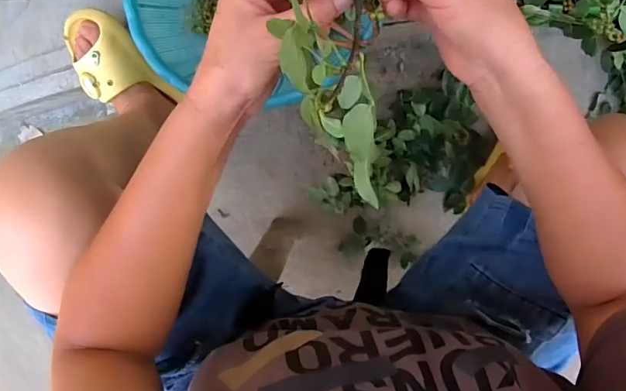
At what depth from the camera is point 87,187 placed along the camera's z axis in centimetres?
36.6

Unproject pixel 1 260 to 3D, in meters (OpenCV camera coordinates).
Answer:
(-0.252, 0.052, 0.324)

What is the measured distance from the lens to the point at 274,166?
84.5cm

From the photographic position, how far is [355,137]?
0.897 feet

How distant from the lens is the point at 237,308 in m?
0.475

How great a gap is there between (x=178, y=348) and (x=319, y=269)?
1.685 ft

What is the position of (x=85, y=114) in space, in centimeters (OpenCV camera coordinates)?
(-46.5, -16.6, 89.1)

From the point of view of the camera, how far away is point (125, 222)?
0.300m

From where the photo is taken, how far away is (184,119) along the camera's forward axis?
297mm

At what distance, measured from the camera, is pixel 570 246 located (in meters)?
0.307

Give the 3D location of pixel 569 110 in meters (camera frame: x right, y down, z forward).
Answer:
(0.162, -0.054, 0.269)

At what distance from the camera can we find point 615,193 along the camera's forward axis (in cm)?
28.7

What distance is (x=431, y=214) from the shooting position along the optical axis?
2.809 feet
